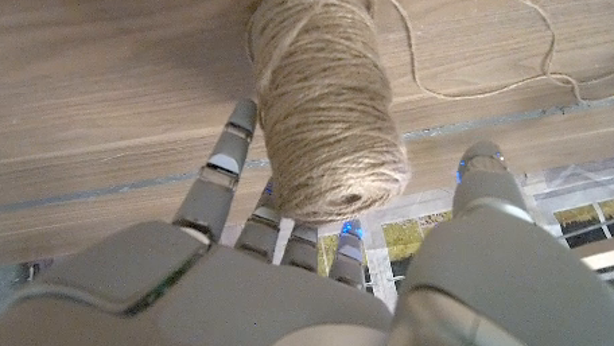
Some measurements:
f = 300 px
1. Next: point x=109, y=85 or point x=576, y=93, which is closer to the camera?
point x=109, y=85
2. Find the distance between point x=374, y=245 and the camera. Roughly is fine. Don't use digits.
fifty-five centimetres
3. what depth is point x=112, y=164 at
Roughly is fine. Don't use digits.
thirty centimetres
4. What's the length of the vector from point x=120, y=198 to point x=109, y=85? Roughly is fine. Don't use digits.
twenty-one centimetres
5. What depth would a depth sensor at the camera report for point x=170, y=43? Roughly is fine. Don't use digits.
eighteen centimetres
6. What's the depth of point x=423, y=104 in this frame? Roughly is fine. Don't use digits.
twenty-eight centimetres
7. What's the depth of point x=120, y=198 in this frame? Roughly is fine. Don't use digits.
thirty-eight centimetres
